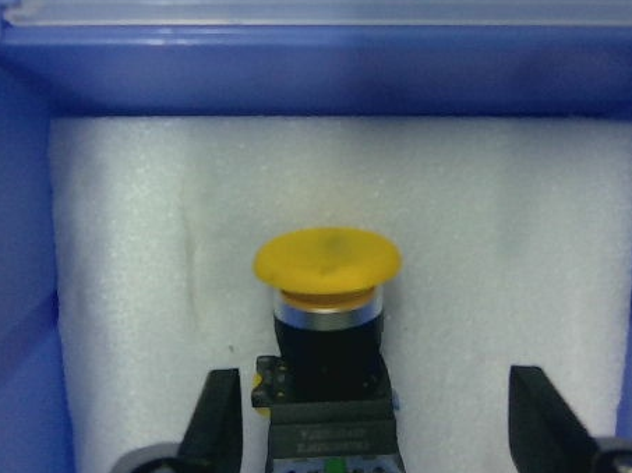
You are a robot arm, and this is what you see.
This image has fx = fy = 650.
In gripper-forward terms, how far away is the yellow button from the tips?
0.7 cm
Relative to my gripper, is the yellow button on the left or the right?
left
